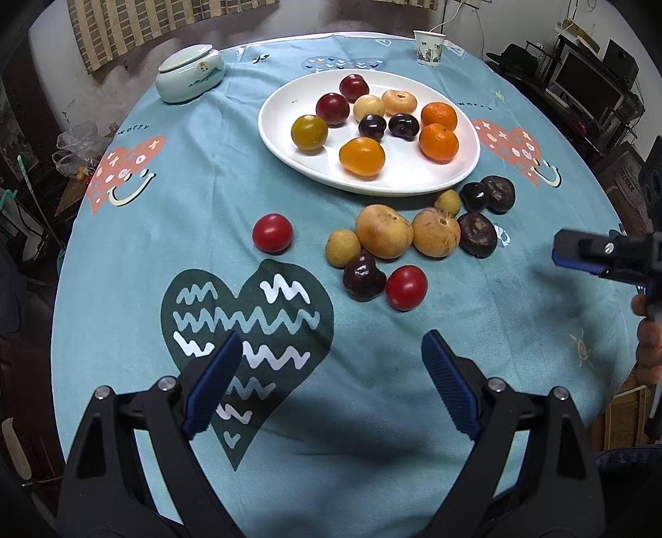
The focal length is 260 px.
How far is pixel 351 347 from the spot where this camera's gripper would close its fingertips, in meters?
0.047

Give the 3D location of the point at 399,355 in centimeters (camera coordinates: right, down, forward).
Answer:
(4.9, 6.6, 16.7)

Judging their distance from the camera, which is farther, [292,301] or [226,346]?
[292,301]

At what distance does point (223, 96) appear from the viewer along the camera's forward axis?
317 millimetres

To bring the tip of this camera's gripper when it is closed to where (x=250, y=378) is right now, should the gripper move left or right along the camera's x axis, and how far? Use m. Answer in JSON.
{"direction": "left", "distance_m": 0.054}

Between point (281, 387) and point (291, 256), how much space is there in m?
0.101

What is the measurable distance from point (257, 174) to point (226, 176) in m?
0.034

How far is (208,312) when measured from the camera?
17.7cm

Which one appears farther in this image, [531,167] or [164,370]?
[531,167]

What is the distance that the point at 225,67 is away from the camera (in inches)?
13.50

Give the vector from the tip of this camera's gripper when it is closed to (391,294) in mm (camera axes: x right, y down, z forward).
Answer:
(42, -13, 40)

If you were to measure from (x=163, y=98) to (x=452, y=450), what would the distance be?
0.614m

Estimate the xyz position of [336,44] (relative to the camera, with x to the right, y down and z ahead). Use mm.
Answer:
(13, -502, 427)

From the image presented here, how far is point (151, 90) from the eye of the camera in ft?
1.195

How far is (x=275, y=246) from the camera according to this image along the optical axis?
0.191 metres

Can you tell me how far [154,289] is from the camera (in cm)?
18.3

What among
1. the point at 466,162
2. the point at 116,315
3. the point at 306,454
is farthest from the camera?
the point at 466,162

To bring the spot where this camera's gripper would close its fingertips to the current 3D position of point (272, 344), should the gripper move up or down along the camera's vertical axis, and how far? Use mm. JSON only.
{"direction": "down", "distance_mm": 23}

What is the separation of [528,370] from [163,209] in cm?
38.0

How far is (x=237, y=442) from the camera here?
13.7 centimetres

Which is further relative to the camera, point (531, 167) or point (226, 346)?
point (531, 167)

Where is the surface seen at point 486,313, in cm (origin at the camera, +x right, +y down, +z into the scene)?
(12.9, 4.3, 18.0)

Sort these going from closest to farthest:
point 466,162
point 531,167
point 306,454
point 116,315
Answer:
point 306,454, point 116,315, point 466,162, point 531,167

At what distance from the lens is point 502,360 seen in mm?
161

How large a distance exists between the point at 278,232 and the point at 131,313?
0.155 meters

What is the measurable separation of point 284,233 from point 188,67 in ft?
1.230

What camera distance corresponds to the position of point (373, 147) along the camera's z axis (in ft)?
0.684
